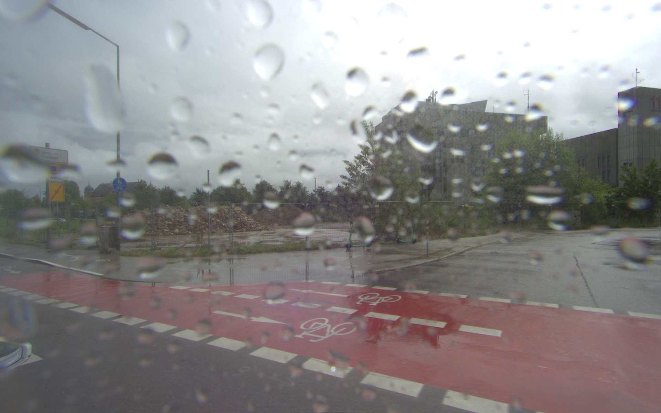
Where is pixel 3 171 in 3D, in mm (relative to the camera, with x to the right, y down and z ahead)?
(-15815, -1922, 16356)

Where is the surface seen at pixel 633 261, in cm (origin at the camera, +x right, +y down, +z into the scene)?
(919, 143, 1028)

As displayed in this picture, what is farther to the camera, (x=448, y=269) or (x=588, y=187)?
(x=588, y=187)

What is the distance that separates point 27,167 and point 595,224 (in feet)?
121

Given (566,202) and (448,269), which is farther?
(566,202)

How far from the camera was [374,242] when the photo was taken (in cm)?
1702

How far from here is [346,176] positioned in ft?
60.5

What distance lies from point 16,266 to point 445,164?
2987 inches

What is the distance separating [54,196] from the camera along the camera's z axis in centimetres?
1604

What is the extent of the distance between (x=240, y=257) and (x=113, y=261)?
14.2 feet

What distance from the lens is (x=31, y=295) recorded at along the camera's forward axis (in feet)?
22.6

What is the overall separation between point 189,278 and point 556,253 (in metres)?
12.3

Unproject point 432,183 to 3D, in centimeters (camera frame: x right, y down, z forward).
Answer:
(370, -103, 1232)

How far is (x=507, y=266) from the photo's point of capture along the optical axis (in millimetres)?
9533

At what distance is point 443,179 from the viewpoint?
76302mm

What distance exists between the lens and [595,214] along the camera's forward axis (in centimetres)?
2700

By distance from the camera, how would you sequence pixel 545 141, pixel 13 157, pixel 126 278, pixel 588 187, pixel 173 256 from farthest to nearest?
pixel 545 141, pixel 588 187, pixel 13 157, pixel 173 256, pixel 126 278

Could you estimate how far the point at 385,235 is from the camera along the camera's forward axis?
21.6 meters

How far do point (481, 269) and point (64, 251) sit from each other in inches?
667

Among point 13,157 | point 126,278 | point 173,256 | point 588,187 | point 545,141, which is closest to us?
point 126,278

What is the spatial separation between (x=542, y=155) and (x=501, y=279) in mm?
26717

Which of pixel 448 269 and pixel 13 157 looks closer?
pixel 448 269

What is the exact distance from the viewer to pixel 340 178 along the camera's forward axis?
60.1 ft
